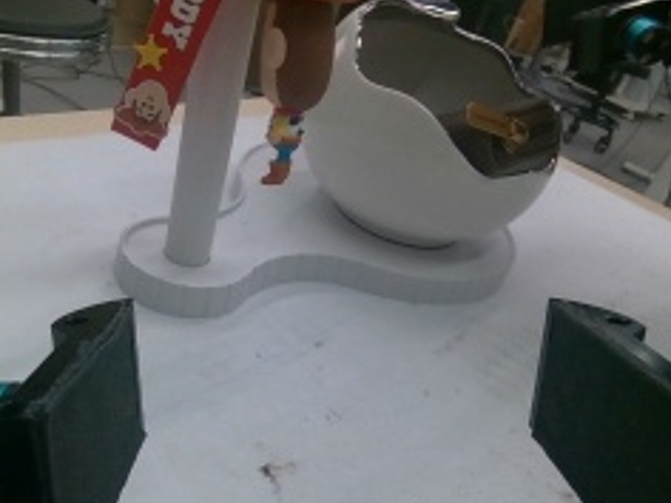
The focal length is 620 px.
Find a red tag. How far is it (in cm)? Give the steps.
Pixel: (149, 100)
Edges: (139, 52), (188, 72)
Apparent size = sqrt((188 - 139)^2 + (72 - 52)^2) = 53 px
True size: about 1.8 cm
Distance from the camera = focal length * true size / apparent size = 620 * 1.8 / 53 = 21.1 cm
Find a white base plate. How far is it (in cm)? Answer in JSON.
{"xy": [285, 242], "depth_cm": 29.7}
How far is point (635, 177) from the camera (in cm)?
297.1
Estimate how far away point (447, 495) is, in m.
0.212
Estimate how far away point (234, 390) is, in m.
0.227
